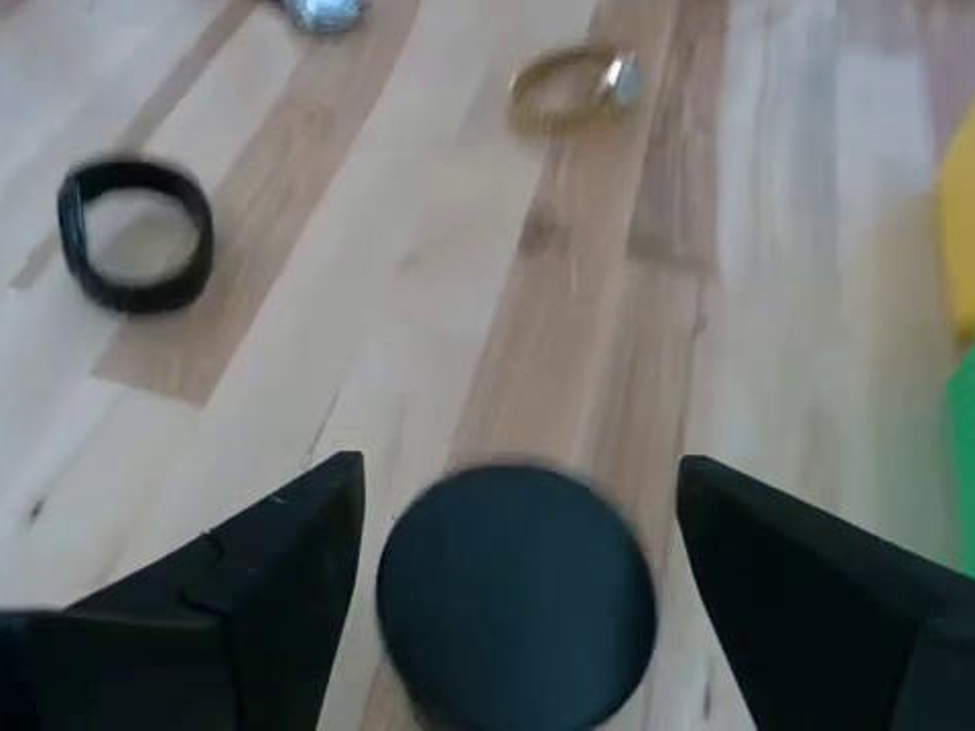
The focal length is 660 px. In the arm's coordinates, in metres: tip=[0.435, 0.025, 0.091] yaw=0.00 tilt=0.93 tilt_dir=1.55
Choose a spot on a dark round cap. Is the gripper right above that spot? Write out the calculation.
Dark round cap: at (514, 581)
Where the gripper would land: (517, 498)
Offset right in the image ≈ -0.001 m
Offset up in the image ≈ -0.014 m
Image right, in the arm's axes = (cos(yaw), sin(yaw)) = (cos(0.00), sin(0.00)) = (1.000, 0.000)
Image up, in the arm's axes = (-sin(yaw), cos(yaw)) = (0.000, 1.000)
Move = offset right × image right + offset up × image up = -0.001 × (1.000, 0.000) + (-0.014) × (0.000, 1.000) = (-0.001, -0.014) m
New position = tip + move = (0.435, 0.025) + (-0.001, -0.014) = (0.434, 0.011) m
Length of the move = √((-0.001)² + (-0.014)²) = 0.014 m
Lined up (within 0.02 m)? 0.014 < 0.02, so yes
